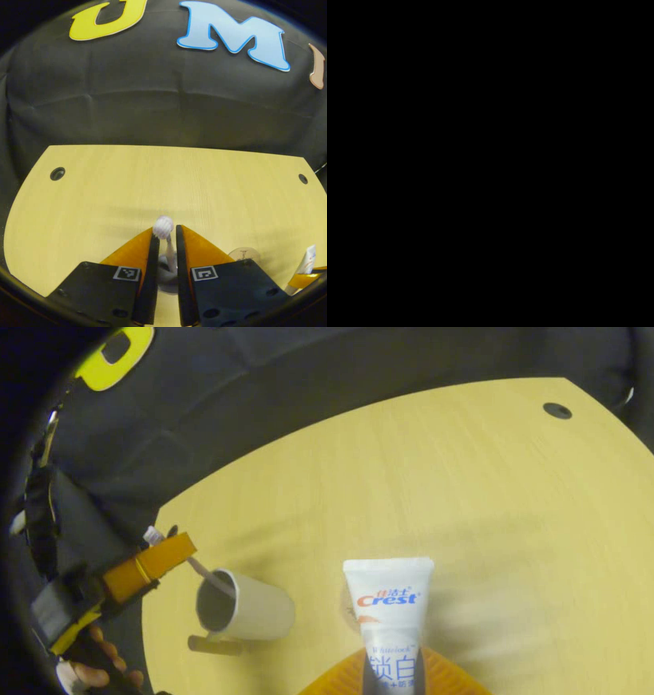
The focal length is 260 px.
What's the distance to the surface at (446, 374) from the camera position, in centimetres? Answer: 41.3
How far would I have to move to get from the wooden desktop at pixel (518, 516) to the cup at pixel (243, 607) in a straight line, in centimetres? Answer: 30.6
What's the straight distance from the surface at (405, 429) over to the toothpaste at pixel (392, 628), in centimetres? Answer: 36.8
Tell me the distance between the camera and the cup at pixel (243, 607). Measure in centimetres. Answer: 21.7
